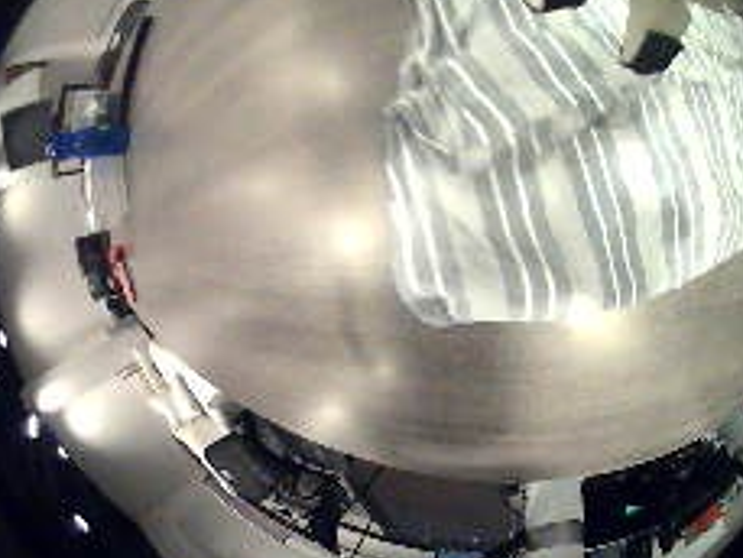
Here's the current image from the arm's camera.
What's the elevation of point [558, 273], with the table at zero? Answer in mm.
It's 35 mm up.
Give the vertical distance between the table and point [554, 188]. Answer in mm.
It's 19 mm up.
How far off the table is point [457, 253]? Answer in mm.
It's 35 mm up.
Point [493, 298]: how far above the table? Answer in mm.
It's 42 mm up.
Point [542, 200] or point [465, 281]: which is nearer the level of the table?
Point [542, 200] is lower.
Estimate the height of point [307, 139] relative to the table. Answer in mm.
It's 0 mm up.
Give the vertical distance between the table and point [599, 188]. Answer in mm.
Its height is 18 mm.
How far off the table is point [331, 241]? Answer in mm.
Its height is 0 mm.
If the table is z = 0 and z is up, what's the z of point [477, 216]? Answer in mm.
It's 23 mm up.
